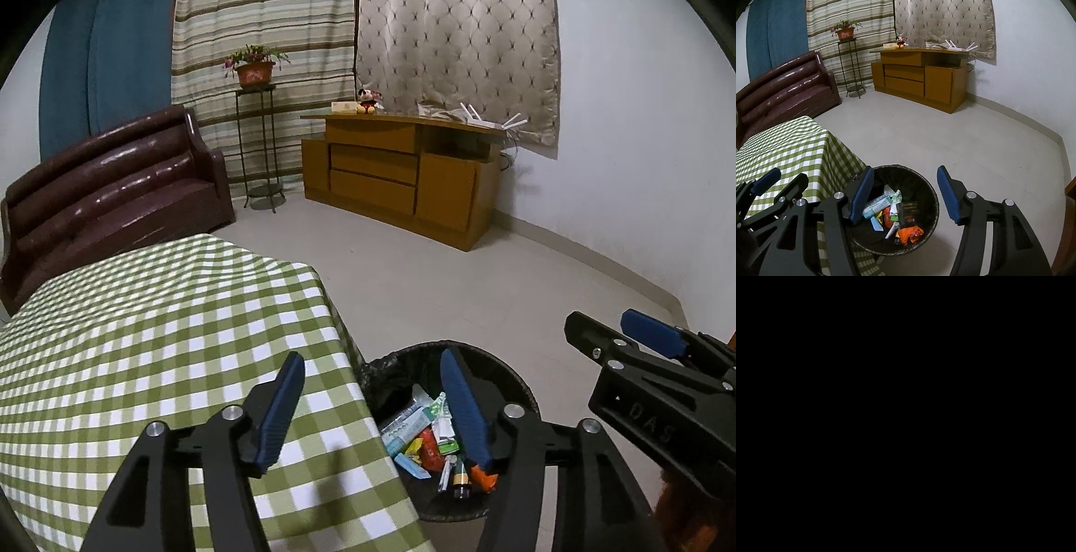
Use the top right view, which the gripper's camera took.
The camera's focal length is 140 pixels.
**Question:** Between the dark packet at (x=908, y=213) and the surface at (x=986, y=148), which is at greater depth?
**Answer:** the surface at (x=986, y=148)

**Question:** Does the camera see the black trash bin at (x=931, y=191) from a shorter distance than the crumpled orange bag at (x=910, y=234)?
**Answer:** no

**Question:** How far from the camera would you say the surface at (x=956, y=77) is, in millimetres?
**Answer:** 1173 millimetres

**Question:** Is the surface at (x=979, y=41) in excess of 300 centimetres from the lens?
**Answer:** no

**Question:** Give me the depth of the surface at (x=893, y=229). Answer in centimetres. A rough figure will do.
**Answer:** 27 centimetres

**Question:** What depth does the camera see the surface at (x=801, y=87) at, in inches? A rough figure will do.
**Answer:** 60 inches

